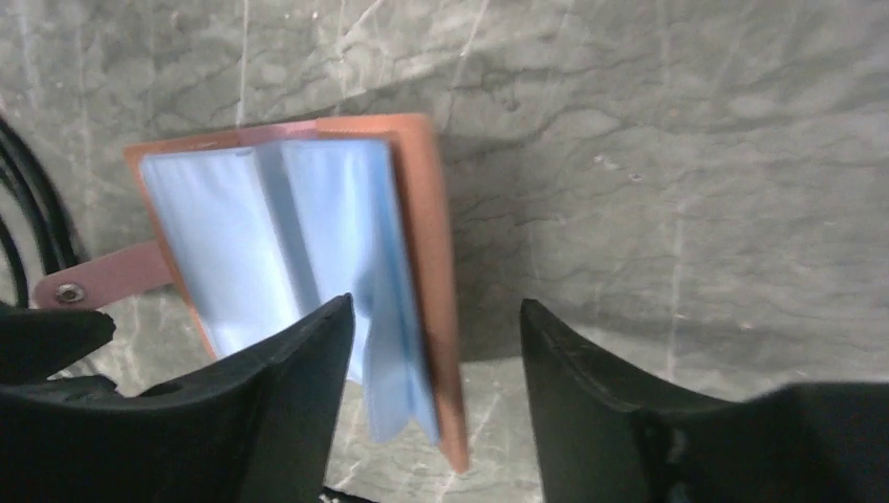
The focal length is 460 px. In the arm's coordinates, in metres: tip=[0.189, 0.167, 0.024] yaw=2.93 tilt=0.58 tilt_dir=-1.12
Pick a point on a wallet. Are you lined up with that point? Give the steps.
Wallet: at (257, 262)
Where the gripper would land: (435, 306)
Offset right in the picture ≈ -0.072 m
Offset up in the picture ≈ 0.004 m
Picture right, in the arm's axes = (cos(yaw), sin(yaw)) = (cos(2.93), sin(2.93)) = (-0.978, 0.210)
Picture up, in the arm's axes = (-sin(yaw), cos(yaw)) = (-0.210, -0.978)
Move = offset right * picture right + offset up * picture up = -0.072 * (-0.978, 0.210) + 0.004 * (-0.210, -0.978) = (0.070, -0.019) m
Target = tip + move = (0.189, 0.167) + (0.070, -0.019) = (0.259, 0.148) m
Distance to move = sqrt(0.070^2 + (-0.019)^2) = 0.073 m
Lined up (within 0.02 m)? 0.073 >= 0.02, so no
